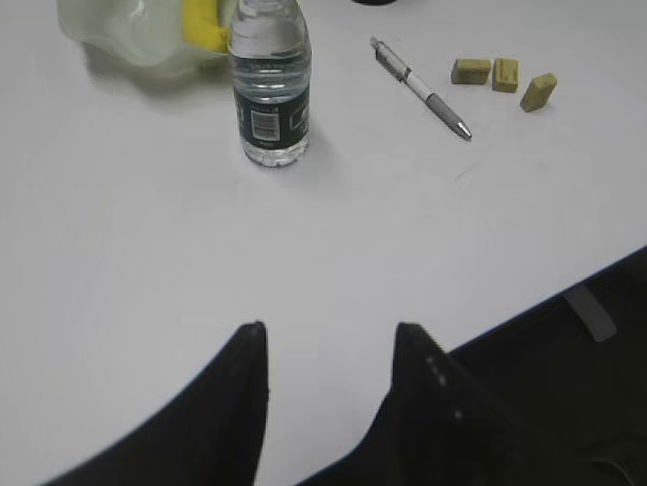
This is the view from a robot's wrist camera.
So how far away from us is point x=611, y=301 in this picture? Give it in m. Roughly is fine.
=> About 1.17 m
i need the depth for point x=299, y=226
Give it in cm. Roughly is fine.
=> About 41 cm
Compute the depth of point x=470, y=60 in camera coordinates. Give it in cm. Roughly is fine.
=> About 48 cm
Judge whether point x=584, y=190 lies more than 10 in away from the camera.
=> Yes
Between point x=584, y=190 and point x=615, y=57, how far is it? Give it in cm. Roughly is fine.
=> About 18 cm
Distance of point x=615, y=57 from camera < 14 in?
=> No
